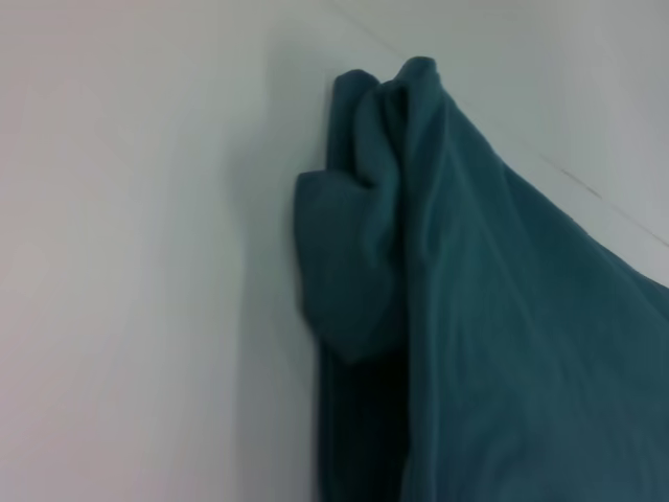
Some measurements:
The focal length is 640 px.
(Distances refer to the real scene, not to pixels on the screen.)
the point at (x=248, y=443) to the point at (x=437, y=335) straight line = 0.070 m
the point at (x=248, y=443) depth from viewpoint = 0.191 m
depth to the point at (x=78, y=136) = 0.198 m
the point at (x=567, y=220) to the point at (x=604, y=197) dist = 0.150 m
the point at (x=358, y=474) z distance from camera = 0.206 m
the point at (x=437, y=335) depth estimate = 0.211 m
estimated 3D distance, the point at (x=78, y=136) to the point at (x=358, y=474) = 0.138 m
